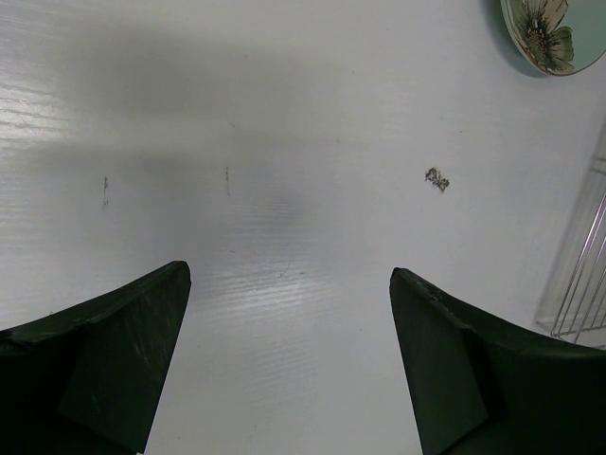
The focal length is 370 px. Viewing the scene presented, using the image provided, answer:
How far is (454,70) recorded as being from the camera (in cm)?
27.5

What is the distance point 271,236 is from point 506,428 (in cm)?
18.7

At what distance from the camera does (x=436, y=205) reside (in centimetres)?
30.7

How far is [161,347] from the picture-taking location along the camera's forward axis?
0.401 ft

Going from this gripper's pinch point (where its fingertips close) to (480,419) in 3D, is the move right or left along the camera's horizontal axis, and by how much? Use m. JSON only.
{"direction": "right", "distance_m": 0.041}

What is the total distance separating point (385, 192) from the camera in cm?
27.7

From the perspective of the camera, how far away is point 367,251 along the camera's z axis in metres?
0.285

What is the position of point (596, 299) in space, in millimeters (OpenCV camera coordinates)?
(401, 93, 503)

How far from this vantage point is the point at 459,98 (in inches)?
11.25

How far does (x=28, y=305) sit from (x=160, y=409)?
4.13 inches

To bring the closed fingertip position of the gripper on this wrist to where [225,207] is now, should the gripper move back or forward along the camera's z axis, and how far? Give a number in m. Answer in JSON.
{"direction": "forward", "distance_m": 0.071}

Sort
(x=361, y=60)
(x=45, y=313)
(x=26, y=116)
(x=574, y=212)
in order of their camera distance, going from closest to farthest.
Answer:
1. (x=26, y=116)
2. (x=45, y=313)
3. (x=361, y=60)
4. (x=574, y=212)

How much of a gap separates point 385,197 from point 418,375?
0.593ft

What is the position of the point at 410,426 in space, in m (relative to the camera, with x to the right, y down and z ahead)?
(0.112, 0.203, 0.384)

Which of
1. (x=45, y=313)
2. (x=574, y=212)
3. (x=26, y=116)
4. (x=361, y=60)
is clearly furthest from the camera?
(x=574, y=212)

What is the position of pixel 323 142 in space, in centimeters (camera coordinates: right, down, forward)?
(1.3, -5.7, 24.0)

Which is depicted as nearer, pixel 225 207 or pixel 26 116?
pixel 26 116

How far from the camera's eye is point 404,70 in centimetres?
25.4

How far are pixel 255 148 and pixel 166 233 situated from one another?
71 mm

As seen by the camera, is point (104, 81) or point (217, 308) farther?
point (217, 308)

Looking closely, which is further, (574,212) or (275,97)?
(574,212)

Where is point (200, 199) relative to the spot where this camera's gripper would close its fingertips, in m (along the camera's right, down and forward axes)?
(-0.053, -0.035, 0.063)

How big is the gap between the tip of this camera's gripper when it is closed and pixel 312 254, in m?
0.113

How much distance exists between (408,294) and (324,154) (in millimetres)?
140

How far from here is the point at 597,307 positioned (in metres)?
0.511

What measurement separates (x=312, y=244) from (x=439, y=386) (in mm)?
169

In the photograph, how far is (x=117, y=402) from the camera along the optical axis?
0.095 meters
